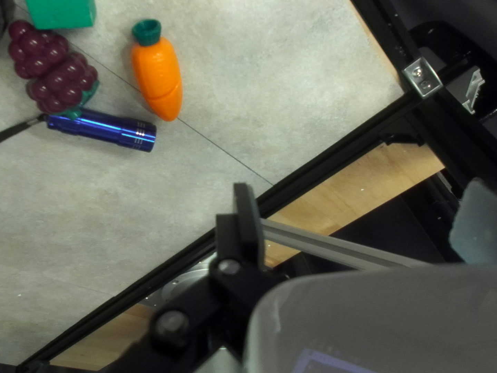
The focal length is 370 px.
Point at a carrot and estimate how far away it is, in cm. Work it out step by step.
Location: (155, 65)
Endpoints: (135, 75), (178, 64)
Size in pixels = sqrt((178 - 135)^2 + (75 - 64)^2) = 44 px
Actual size ≈ 3.2 cm
Distance from the camera = focal length * actual size / size in pixels = 370 * 3.2 / 44 = 26.9 cm
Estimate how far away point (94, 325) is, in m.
0.579
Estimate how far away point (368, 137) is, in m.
0.370
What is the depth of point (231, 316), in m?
0.105
